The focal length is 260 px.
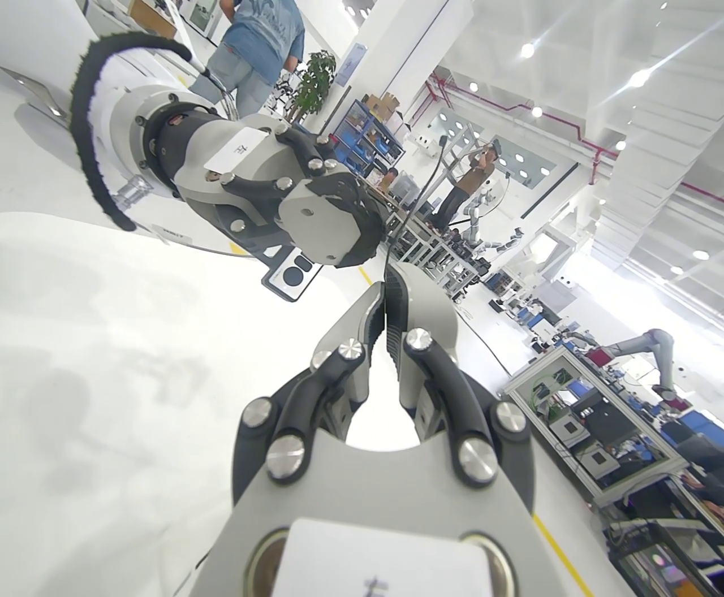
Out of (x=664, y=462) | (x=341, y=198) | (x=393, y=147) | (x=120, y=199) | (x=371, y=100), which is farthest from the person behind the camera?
(x=393, y=147)

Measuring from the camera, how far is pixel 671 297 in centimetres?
521.3

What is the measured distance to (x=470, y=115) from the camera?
264.78 inches

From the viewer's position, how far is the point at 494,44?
488.5 centimetres

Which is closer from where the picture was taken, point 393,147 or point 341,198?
point 341,198

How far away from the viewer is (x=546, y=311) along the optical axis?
5.706 meters

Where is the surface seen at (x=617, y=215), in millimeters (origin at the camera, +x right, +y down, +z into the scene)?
(4771, -1309, 5137)

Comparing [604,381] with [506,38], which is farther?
[506,38]

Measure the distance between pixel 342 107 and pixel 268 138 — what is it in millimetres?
5418

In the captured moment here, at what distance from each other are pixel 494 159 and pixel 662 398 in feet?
11.619

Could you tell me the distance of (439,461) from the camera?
57mm

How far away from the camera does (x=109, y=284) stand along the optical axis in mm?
338

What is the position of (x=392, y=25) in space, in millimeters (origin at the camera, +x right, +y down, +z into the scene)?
(134, -4047, 4021)

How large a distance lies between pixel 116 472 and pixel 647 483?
3618mm

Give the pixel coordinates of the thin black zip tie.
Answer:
(386, 253)

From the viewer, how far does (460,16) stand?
4301 mm

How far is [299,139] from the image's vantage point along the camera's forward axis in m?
0.142

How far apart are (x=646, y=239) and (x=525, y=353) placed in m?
3.541
